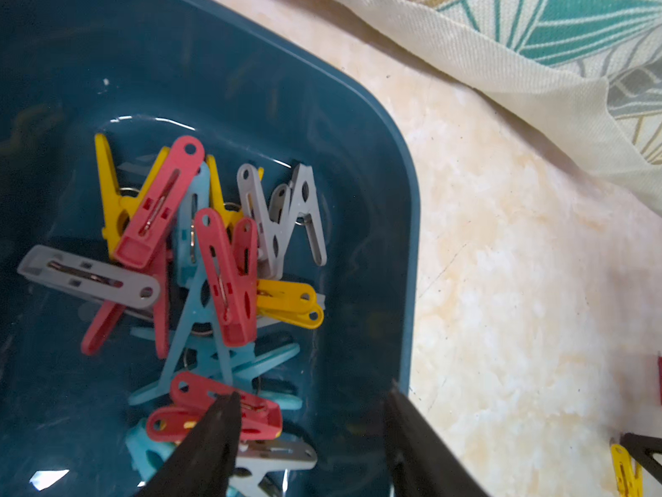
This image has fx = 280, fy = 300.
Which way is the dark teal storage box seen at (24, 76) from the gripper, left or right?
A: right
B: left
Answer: B
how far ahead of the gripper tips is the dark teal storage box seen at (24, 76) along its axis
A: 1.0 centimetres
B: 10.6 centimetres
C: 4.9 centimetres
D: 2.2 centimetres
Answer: C
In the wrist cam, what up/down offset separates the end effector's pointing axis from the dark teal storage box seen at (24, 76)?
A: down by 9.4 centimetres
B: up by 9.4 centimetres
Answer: B
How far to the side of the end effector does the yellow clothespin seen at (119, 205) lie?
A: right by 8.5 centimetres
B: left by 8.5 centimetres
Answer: B
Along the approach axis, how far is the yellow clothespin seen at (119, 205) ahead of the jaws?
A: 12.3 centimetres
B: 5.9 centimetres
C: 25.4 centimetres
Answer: B
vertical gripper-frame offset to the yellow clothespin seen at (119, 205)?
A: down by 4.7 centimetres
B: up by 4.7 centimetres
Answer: B
